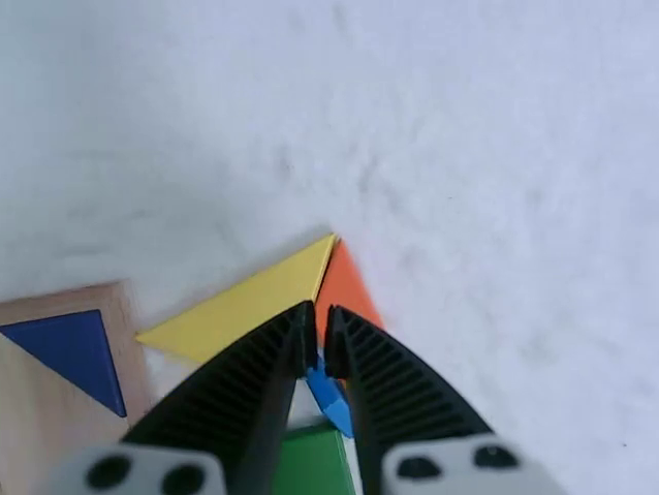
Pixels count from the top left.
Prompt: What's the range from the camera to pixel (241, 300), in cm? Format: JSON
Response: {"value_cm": 19.1}

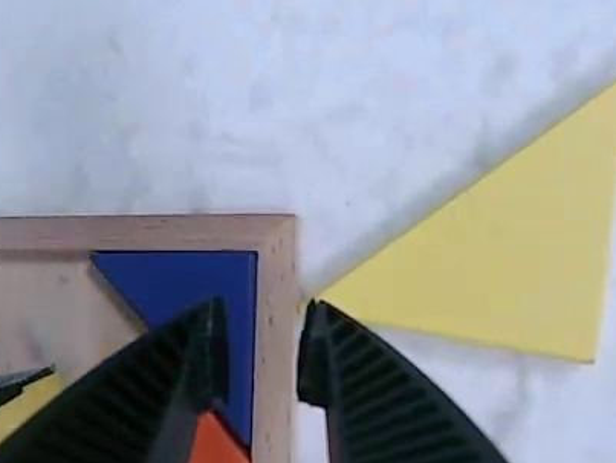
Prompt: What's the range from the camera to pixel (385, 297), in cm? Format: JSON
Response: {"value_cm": 17.7}

